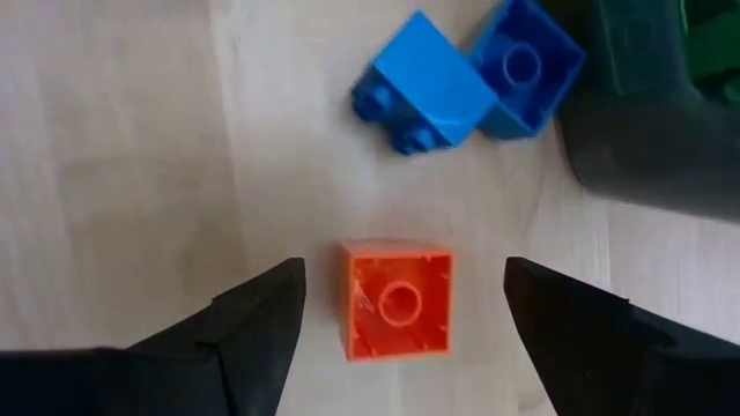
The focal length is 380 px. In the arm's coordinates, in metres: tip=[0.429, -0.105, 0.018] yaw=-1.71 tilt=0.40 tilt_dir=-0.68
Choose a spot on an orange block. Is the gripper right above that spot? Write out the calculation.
Orange block: pixel (396, 302)
Going straight down, the gripper lands at: (399, 269)
Gap right in the image ~ -0.001 m
Gap up in the image ~ -0.010 m
Image right, in the arm's axes = (cos(yaw), sin(yaw)) = (cos(-1.71), sin(-1.71)) = (-0.139, -0.990)
Image up, in the arm's axes = (-sin(yaw), cos(yaw)) = (0.990, -0.139)
Move = gap right * image right + gap up * image up = -0.001 * (-0.139, -0.990) + (-0.010) * (0.990, -0.139) = (-0.010, 0.002) m
Goal = tip + move = (0.429, -0.105) + (-0.010, 0.002) = (0.419, -0.103) m
Distance to move = sqrt((-0.010)**2 + 0.002**2) = 0.010 m
Lined up (within 0.02 m)? 0.010 < 0.02, so yes
